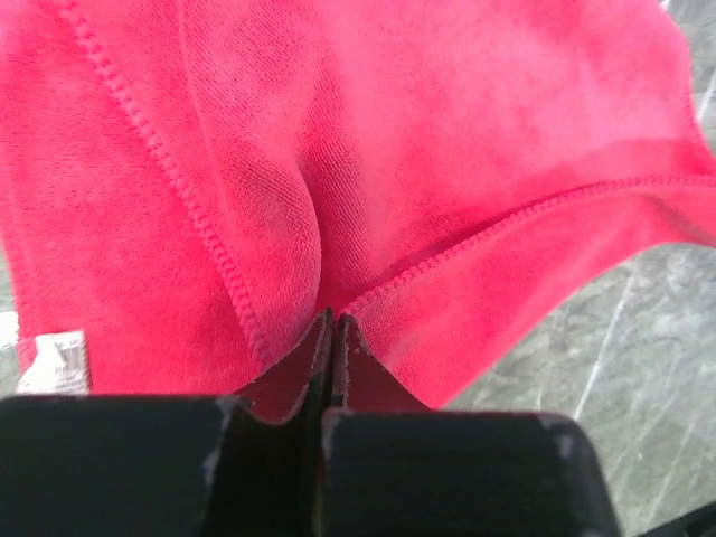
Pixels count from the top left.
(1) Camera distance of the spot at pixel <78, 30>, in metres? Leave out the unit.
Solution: 0.133
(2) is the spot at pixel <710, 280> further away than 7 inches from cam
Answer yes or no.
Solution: Yes.
